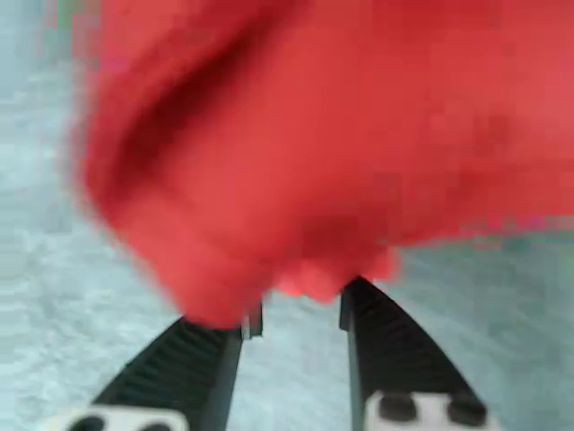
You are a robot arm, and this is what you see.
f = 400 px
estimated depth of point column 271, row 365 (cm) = 16.2
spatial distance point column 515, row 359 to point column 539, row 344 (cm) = 1.1
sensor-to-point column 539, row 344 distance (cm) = 16.7
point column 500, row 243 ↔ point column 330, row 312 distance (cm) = 6.5
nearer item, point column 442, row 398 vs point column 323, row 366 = point column 442, row 398
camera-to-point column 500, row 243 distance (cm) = 14.3
